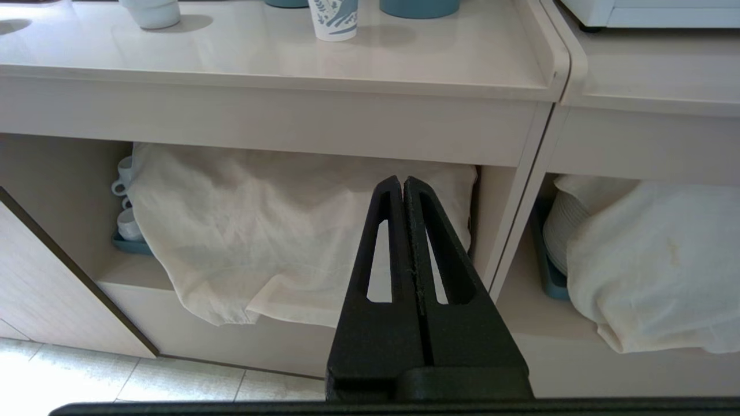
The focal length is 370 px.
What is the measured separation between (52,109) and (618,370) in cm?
104.6

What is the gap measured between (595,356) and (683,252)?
25.3 cm

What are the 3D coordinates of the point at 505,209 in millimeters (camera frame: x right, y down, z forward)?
(175, 3, 504)

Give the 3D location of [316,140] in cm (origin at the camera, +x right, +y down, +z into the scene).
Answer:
(-7.0, -8.2, 46.6)

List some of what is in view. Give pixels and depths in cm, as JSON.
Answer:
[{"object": "white cloth", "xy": [277, 230], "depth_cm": 73.3}]

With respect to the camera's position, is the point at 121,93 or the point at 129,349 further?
the point at 129,349

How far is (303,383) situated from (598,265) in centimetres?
79.2

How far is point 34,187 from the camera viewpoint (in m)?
0.676

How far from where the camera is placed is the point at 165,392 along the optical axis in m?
1.034

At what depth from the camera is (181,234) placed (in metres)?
0.780

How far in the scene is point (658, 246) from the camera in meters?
0.624

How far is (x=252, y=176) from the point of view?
0.722 m

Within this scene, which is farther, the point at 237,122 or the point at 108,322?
the point at 108,322

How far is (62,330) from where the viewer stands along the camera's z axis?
1.017 metres

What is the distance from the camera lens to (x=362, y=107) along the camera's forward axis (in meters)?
0.420

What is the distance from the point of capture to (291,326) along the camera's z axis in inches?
32.42

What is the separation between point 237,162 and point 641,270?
0.766 meters

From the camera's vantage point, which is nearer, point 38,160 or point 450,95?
point 450,95
